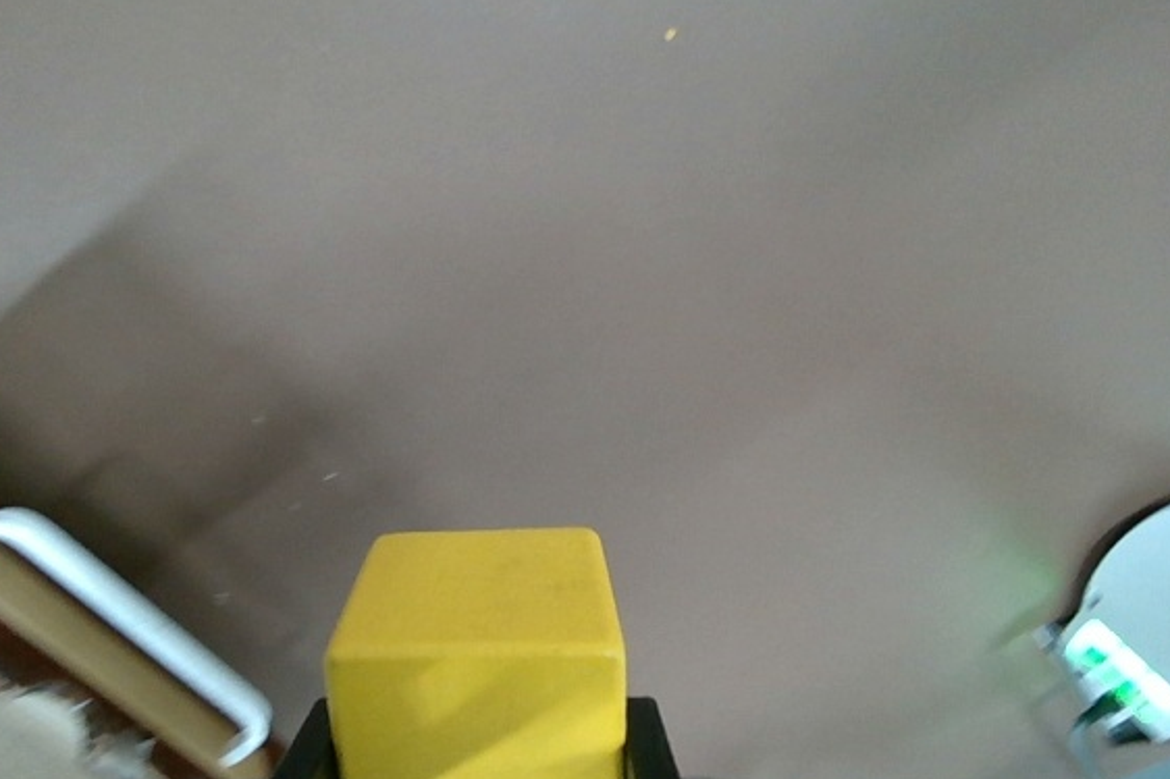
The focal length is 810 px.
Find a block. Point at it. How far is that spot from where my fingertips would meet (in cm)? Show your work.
Where the fingertips would meet: at (486, 736), depth: about 16.4 cm
Block: at (476, 657), depth: about 13.3 cm
Ahead = object depth - fingertip depth = 13.3 - 16.4 = -3.1 cm
Right of the fingertips: about 0.0 cm
Down from the fingertips: about -2.4 cm
Distance = sqrt(ahead^2 + right^2 + down^2) = sqrt((-3.1)^2 + 0.0^2 + (-2.4)^2) = 3.9 cm
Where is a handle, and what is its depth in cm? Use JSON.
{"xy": [32, 534], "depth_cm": 34.1}
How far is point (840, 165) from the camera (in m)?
0.438
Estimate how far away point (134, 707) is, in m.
0.366
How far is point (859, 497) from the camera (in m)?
0.538
